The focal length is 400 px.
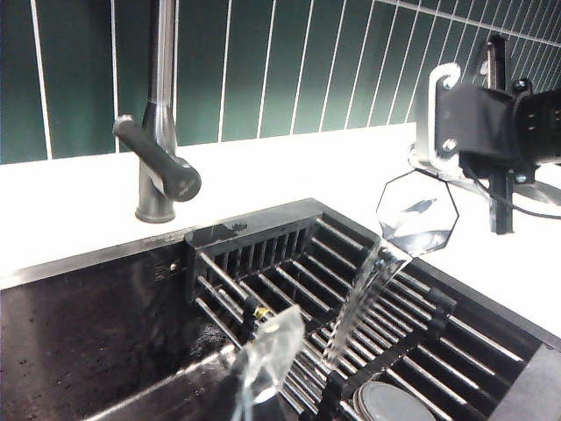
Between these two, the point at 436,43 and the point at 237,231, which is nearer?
the point at 237,231

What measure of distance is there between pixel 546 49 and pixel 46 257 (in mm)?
1621

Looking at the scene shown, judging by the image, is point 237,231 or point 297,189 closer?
point 237,231

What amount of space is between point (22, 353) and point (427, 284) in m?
0.427

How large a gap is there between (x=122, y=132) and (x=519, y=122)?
13.12 inches

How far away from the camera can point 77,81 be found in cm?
44.3

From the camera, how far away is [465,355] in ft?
1.411

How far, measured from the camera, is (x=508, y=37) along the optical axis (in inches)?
44.68

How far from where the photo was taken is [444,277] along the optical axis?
0.467 meters

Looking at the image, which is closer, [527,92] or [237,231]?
[527,92]

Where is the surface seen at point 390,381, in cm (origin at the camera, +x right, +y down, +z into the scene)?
(10.5, 17.5, 41.2)

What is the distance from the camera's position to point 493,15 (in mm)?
1025

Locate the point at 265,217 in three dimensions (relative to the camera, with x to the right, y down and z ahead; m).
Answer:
(-0.030, 0.009, 0.527)

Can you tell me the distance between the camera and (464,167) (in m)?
0.321

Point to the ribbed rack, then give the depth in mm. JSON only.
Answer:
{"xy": [378, 321], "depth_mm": 493}

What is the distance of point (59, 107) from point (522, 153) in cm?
46.1

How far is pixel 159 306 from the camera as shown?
465 mm

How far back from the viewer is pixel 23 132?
429 mm
